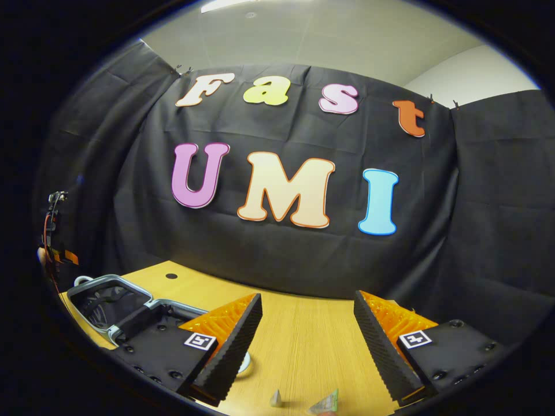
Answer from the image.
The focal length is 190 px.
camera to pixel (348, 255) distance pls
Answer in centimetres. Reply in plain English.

The camera is separated from pixel (348, 255) by 68.6 centimetres.

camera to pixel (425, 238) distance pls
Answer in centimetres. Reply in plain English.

The camera is separated from pixel (425, 238) by 66.4 centimetres.

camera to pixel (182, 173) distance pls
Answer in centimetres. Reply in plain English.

The camera is separated from pixel (182, 173) by 74.8 centimetres.

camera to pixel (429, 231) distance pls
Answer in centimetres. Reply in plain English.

The camera is separated from pixel (429, 231) by 66.5 centimetres.

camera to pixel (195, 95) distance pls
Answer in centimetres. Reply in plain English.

The camera is separated from pixel (195, 95) by 80.5 centimetres.

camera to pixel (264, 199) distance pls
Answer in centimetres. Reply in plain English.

The camera is separated from pixel (264, 199) by 73.3 centimetres.

